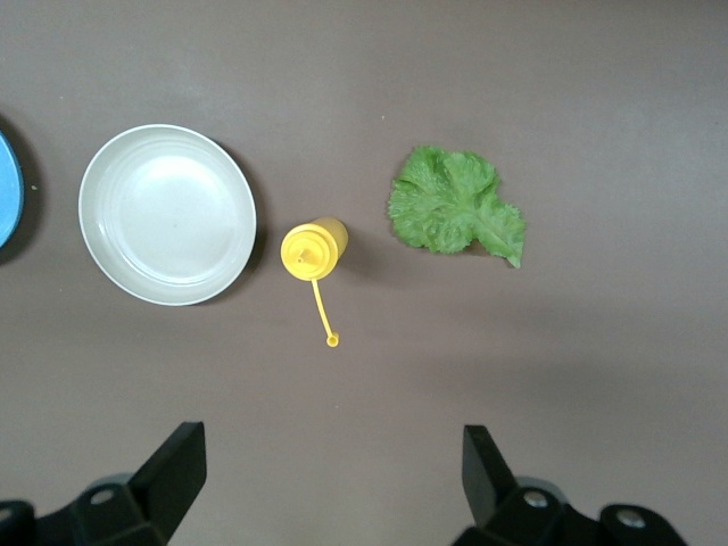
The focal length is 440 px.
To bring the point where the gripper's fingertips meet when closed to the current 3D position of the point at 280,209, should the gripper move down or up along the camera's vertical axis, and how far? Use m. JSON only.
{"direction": "up", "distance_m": 0.134}

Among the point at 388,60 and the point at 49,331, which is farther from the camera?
the point at 49,331

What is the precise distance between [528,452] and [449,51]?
477mm

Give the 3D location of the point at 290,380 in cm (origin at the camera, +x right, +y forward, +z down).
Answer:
(-9.3, 53.8, 12.9)

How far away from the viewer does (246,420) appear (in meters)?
0.55

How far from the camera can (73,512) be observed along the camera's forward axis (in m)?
0.10

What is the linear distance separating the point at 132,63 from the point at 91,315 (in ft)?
0.98

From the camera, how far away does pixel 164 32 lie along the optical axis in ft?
1.54

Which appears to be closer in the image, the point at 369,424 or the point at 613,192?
the point at 613,192

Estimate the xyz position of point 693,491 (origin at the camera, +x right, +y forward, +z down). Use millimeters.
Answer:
(408, 545, 271)

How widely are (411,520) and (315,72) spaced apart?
558 millimetres

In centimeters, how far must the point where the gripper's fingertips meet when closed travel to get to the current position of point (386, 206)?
35.9

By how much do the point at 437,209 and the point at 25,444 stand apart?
60.5cm

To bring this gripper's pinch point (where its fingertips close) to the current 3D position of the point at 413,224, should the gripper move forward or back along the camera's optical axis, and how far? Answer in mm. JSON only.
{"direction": "forward", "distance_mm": 324}

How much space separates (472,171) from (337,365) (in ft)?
0.89

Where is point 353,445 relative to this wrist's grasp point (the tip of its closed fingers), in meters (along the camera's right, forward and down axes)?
(-0.006, 0.388, 0.155)

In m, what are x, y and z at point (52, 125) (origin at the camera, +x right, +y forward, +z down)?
(-0.354, 0.492, -0.168)

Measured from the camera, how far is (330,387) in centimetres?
53.8

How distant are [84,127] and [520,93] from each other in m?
0.48

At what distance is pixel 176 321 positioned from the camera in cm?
53.0

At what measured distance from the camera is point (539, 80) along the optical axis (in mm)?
462

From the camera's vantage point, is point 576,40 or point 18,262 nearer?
point 576,40

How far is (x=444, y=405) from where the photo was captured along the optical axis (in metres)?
0.54

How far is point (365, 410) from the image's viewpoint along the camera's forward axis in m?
0.54

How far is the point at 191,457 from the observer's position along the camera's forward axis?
13.9 cm
